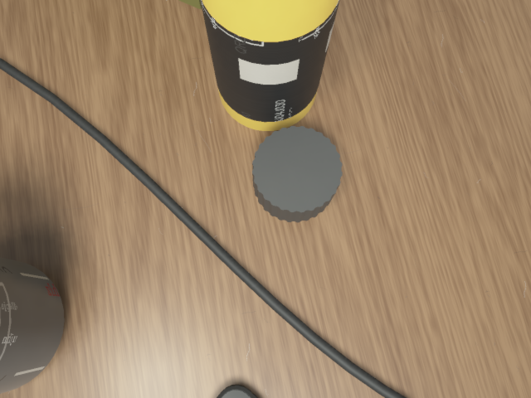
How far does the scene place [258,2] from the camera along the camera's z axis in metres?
0.186

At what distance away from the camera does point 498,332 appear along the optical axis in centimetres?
28.0

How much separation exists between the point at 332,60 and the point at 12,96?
8.03 inches

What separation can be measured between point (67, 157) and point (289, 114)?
0.452 ft

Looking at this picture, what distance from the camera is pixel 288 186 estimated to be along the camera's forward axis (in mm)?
268

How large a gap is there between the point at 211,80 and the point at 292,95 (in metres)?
0.074

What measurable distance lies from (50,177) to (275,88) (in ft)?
0.495

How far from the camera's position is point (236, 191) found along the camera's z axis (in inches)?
11.73

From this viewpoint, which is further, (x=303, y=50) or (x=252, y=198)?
(x=252, y=198)

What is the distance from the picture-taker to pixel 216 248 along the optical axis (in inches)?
11.18

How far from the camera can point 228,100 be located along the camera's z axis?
28.7cm

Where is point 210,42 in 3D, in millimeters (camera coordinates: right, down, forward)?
(-27, -77, 242)

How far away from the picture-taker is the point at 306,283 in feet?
0.937

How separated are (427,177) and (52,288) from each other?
0.227 m

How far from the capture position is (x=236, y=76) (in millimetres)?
246

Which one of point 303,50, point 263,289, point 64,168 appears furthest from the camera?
point 64,168

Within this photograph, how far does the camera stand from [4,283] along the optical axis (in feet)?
0.725

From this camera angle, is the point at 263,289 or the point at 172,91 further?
the point at 172,91

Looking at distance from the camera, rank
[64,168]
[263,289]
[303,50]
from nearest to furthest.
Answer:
[303,50] < [263,289] < [64,168]

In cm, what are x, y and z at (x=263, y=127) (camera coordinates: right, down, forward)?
(-0.1, -4.4, 30.1)

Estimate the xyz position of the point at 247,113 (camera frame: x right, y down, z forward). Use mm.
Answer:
(-10, -50, 285)

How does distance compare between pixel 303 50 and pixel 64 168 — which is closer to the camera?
pixel 303 50

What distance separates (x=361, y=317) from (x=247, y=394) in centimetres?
7.6
